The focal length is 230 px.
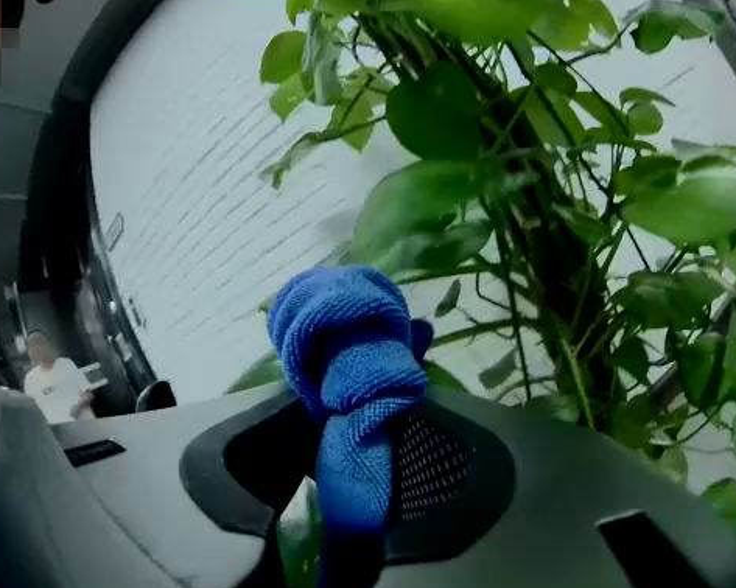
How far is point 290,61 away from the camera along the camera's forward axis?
28.5cm

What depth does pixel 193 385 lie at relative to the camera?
0.945 m

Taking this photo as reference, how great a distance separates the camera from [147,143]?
2.358 ft

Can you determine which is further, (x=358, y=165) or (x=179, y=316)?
(x=179, y=316)

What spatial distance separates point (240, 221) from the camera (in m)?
0.697

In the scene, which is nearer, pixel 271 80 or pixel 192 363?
pixel 271 80

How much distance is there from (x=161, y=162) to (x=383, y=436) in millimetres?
1273

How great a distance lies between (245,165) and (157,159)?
1.841 feet

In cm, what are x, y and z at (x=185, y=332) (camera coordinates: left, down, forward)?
(78.6, 18.9, 87.2)

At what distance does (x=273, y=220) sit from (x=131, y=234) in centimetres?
91.7

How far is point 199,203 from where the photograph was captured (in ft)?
2.352

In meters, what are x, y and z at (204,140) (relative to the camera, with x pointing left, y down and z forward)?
(0.618, -0.567, 0.660)

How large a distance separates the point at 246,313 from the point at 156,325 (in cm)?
63.9

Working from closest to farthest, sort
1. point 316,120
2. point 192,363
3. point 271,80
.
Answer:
point 271,80 < point 316,120 < point 192,363

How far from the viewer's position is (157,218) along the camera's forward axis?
0.780 meters

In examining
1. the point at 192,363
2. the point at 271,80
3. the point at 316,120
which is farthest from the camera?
the point at 192,363

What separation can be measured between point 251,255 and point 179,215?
413 millimetres

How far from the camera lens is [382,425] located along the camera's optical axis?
75mm

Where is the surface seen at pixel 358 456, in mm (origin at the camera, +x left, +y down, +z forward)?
(2, 54, 72)

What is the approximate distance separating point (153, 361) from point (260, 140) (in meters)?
1.268

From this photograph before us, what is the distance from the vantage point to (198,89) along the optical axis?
2.021ft

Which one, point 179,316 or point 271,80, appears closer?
point 271,80

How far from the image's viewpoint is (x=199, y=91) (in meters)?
0.616
